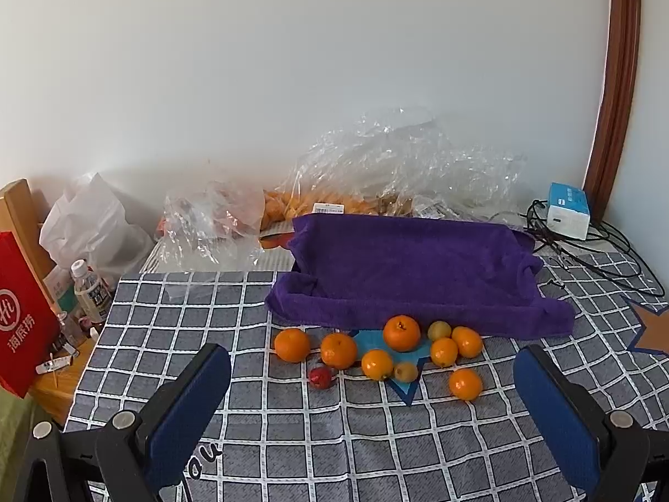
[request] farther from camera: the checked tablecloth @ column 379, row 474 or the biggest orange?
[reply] the biggest orange
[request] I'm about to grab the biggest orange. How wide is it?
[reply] 4.1 cm
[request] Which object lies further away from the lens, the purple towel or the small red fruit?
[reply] the purple towel
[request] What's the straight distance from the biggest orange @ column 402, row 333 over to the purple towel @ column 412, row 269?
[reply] 14.5 cm
